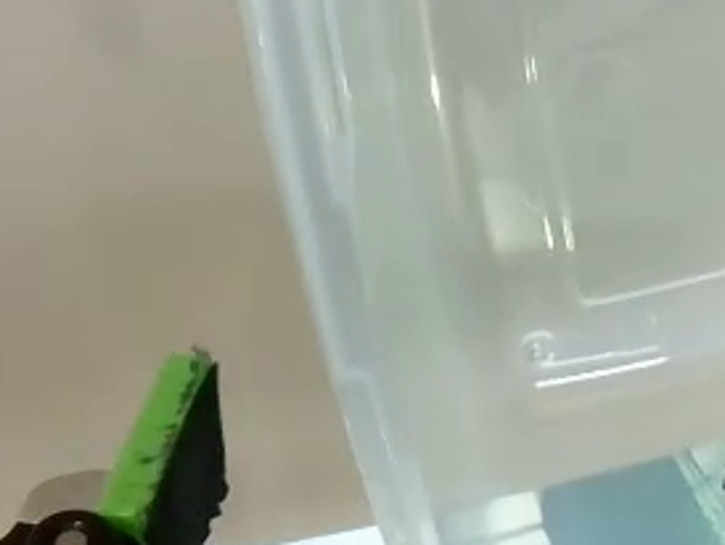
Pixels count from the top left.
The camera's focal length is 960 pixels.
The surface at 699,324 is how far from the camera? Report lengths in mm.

241 mm.

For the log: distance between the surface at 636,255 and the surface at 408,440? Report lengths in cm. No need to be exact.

8 cm.

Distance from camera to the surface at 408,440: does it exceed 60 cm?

No.

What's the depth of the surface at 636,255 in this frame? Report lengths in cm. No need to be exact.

23 cm.

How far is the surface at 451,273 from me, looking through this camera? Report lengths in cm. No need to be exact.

23 cm.

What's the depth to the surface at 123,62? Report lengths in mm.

193 mm.

